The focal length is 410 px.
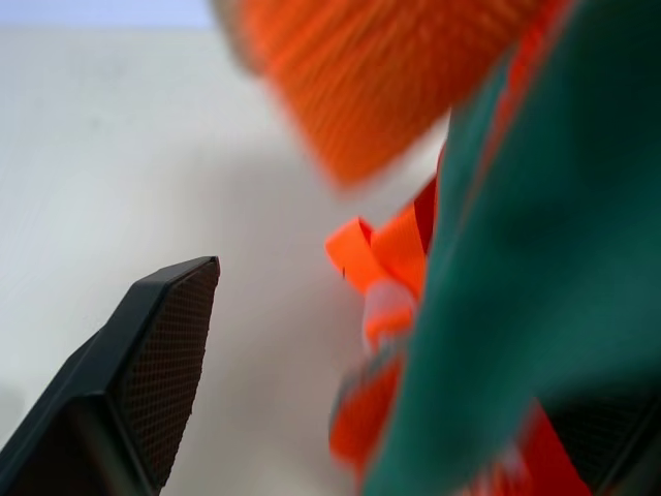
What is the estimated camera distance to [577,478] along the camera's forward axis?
6.7cm

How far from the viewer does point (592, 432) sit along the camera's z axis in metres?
0.069

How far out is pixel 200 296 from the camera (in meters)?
0.090

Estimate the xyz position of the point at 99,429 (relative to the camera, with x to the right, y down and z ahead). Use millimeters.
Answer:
(-32, 26, 58)

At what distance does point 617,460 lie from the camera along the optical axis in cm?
6.5

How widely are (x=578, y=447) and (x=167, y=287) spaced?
7.9 centimetres

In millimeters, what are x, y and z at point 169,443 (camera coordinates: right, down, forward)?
(-28, 35, 72)

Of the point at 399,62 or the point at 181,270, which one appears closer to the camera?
the point at 399,62

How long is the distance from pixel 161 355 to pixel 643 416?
0.077 metres

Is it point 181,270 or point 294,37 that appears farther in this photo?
point 181,270

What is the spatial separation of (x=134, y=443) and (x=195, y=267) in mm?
37

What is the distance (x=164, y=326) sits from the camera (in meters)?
0.070

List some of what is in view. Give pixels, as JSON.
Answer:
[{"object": "teal strap", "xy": [537, 259]}]

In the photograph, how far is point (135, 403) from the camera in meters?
0.062

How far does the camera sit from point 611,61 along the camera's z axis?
50mm

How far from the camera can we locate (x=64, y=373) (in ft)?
0.200
